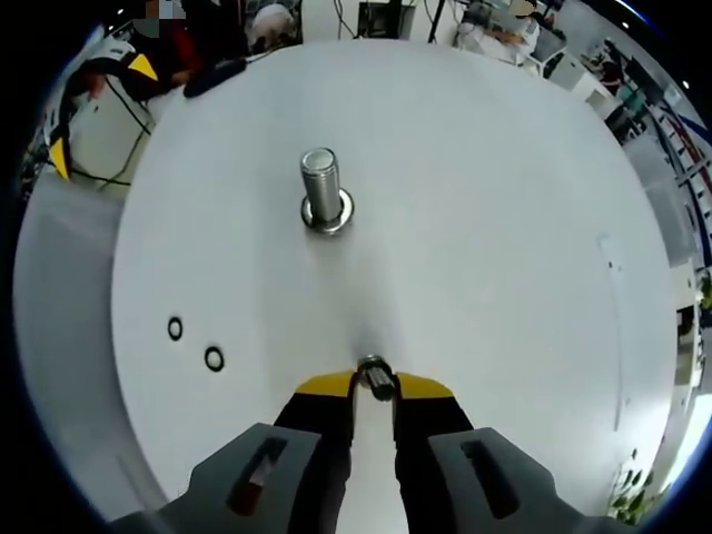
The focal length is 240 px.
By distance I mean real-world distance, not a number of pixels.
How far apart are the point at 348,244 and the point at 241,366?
4.54 inches

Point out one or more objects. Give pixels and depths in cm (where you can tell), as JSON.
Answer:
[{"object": "large upright bolt", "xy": [323, 189], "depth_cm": 11.5}, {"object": "small upright bolt", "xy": [377, 376]}]

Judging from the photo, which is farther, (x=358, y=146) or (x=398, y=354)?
(x=358, y=146)

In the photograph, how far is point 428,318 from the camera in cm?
15.5

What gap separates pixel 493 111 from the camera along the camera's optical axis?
0.23 metres

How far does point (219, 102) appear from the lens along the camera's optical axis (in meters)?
0.21

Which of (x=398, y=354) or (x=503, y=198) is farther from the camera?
(x=503, y=198)

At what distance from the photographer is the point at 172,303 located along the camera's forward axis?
145 millimetres

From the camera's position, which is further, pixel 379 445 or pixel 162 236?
pixel 162 236

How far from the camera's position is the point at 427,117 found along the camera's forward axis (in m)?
0.21

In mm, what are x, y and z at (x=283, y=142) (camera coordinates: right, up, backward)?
(-75, 120, -187)

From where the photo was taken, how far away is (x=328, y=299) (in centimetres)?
15.4

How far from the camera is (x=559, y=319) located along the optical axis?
0.523 feet

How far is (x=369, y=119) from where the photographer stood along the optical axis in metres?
0.20

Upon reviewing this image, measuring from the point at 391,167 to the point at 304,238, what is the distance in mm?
94

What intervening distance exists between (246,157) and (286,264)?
0.12 metres

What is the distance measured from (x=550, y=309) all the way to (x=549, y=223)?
0.296 feet

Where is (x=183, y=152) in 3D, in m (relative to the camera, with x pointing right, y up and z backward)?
(-0.206, 0.136, -0.184)
